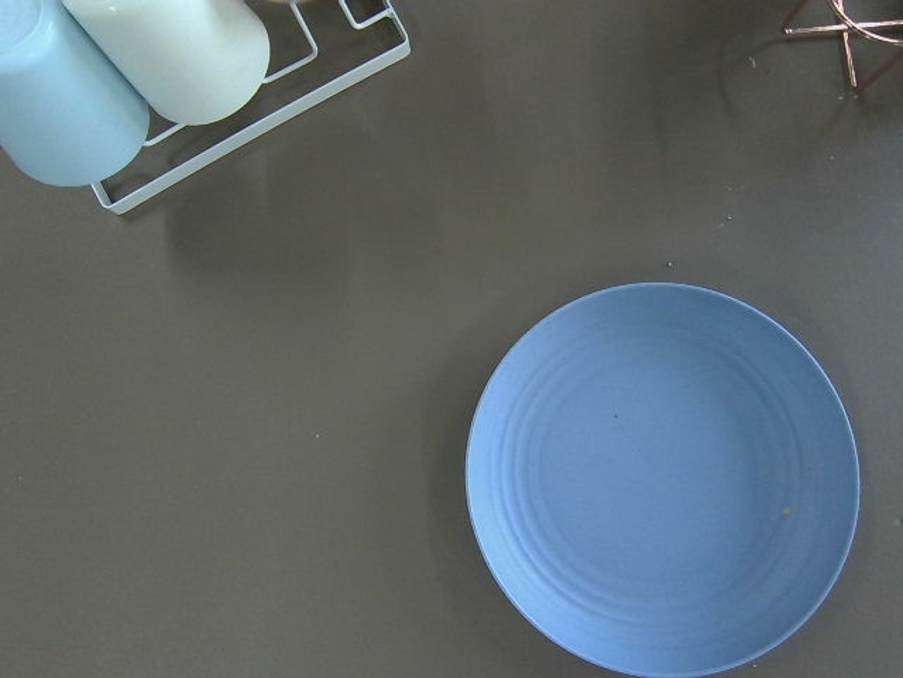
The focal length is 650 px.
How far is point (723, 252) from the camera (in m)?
0.420
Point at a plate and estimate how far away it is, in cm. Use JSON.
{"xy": [663, 466], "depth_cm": 40.3}
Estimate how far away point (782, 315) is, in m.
0.413
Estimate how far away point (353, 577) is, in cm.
41.1
